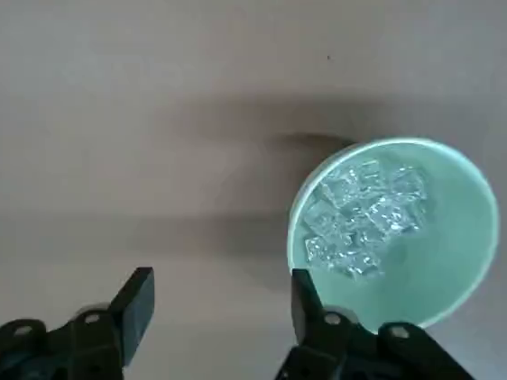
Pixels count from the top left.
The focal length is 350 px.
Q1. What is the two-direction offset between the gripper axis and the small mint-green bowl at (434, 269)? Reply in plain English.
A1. Go 5.2 inches to the right and 0.9 inches down.

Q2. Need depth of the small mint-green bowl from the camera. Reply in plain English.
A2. Its depth is about 8.9 inches.

